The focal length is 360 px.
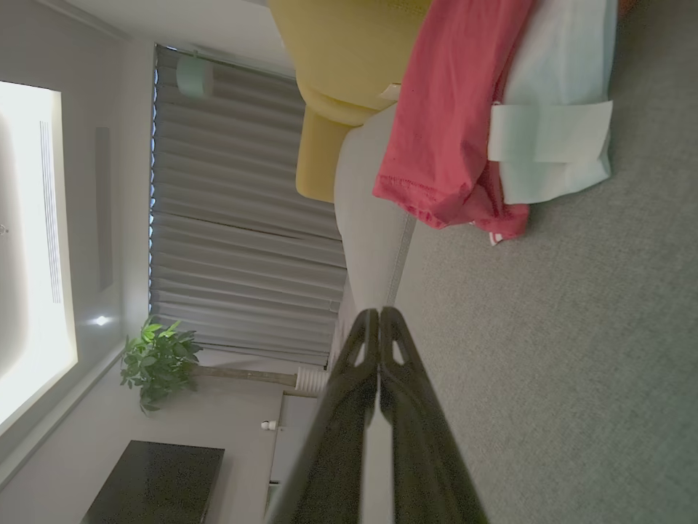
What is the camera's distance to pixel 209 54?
332.3cm

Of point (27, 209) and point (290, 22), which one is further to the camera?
point (27, 209)

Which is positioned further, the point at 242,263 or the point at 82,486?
the point at 242,263

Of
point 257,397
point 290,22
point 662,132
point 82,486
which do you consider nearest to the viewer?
point 662,132

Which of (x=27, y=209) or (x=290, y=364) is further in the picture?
(x=290, y=364)

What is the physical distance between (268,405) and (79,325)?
74.55 inches

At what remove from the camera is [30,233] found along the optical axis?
2.580 metres

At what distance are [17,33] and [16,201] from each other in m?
1.013

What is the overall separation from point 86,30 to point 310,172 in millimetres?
1992

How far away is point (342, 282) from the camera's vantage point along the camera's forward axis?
4137 millimetres

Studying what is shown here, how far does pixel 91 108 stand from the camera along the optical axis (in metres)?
3.146

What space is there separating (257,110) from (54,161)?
1702mm

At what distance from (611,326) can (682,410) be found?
3.8cm

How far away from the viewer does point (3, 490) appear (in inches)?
91.47

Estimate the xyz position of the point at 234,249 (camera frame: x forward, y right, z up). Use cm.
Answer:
(399.7, -123.0, 13.1)

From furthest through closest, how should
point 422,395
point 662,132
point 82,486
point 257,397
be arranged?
point 257,397
point 82,486
point 662,132
point 422,395

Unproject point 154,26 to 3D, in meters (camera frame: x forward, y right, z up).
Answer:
(2.692, -1.364, 1.654)

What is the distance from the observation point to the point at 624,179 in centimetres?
14.2

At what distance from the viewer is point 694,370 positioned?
103 mm

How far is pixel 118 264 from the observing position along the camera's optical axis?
3937 mm

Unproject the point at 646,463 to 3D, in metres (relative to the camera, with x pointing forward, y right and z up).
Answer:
(0.111, 0.105, -0.071)

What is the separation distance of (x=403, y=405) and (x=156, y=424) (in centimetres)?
373.1

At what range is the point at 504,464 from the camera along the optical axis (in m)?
0.174
